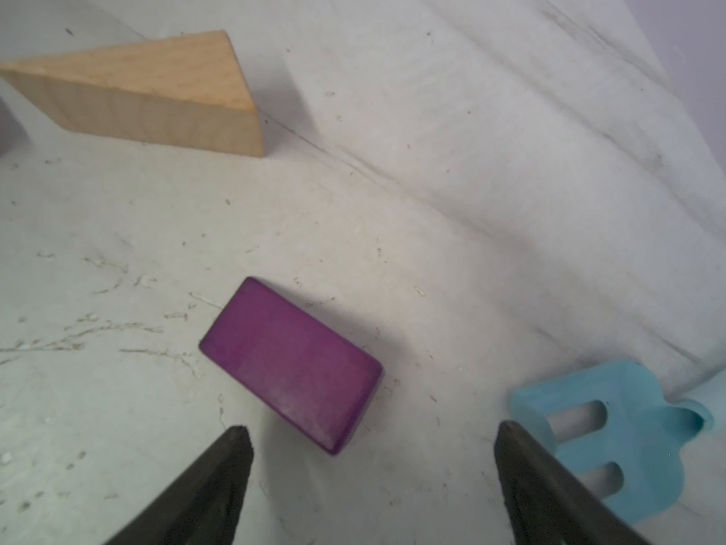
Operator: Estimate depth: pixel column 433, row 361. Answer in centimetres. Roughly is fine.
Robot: Approximately 13 cm.
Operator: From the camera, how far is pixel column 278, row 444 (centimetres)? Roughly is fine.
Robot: It's roughly 11 cm from the lens.
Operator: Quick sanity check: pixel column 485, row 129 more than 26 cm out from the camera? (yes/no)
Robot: no
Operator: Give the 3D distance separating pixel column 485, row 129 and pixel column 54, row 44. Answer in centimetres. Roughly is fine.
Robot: It's about 18 cm.
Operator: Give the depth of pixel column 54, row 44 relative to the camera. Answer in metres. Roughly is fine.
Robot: The camera is 0.11 m from pixel column 54, row 44.
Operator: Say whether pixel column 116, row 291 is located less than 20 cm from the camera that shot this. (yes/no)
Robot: yes
